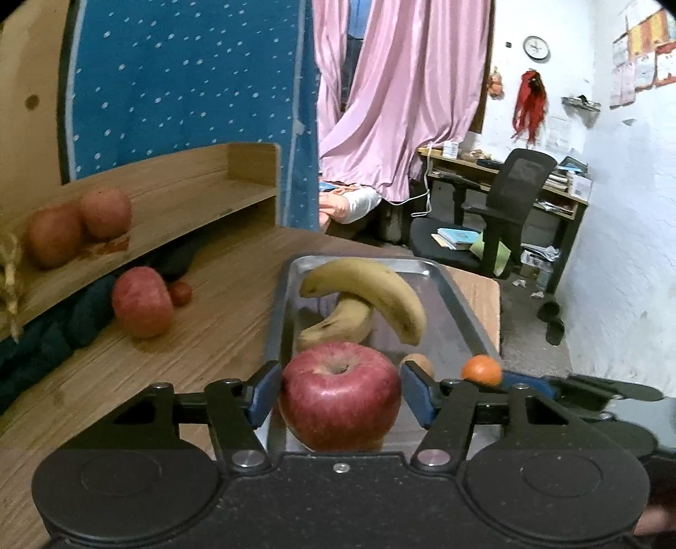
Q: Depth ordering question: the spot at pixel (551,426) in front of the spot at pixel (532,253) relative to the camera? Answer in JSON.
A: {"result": true}
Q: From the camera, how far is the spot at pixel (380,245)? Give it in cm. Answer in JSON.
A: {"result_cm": 224}
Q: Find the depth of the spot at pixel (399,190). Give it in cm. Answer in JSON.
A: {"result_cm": 205}
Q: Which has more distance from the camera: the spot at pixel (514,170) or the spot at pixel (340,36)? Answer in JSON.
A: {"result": "spot at pixel (340,36)"}
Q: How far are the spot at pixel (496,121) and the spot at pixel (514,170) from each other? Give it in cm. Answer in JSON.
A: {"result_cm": 96}
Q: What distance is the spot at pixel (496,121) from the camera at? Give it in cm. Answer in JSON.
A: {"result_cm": 185}
